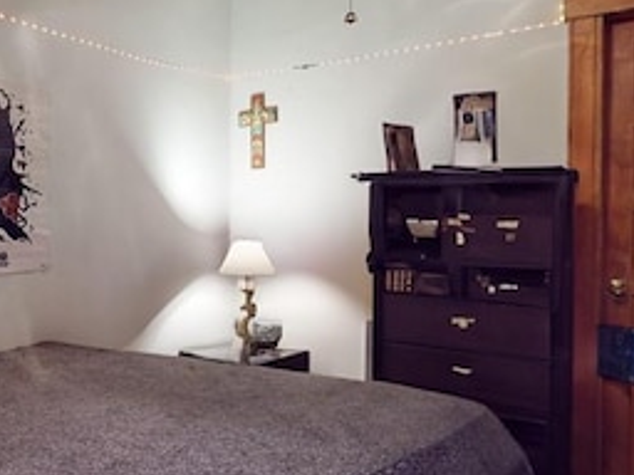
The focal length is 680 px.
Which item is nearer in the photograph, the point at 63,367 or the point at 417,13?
the point at 63,367

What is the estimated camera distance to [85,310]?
2991 millimetres

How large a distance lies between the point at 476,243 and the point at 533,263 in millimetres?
223

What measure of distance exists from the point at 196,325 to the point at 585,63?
2.21 metres

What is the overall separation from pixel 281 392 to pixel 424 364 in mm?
1062

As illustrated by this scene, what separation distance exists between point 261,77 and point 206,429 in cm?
257

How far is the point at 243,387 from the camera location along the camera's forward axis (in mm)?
2127

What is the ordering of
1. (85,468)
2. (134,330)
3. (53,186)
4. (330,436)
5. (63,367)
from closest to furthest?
(85,468) → (330,436) → (63,367) → (53,186) → (134,330)

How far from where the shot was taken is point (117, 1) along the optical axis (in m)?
3.14

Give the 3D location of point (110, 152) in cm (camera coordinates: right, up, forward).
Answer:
(-99, 41, 310)

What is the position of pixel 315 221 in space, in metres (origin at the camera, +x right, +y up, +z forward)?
(-0.03, 0.09, 3.69)

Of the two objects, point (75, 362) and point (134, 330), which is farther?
point (134, 330)

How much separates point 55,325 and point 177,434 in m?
1.46

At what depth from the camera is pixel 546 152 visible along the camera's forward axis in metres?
3.10

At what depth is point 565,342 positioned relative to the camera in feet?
9.26

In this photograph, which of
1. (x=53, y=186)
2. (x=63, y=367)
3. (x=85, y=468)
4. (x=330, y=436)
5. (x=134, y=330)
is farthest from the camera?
(x=134, y=330)

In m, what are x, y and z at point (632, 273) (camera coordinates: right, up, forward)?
(1.20, -0.14, 3.00)

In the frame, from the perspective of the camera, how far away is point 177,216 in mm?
3553

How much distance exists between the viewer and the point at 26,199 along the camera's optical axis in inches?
104

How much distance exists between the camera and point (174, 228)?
3.54m

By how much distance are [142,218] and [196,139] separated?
2.03 ft

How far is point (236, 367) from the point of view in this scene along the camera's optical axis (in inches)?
94.7

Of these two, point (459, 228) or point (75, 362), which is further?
point (459, 228)
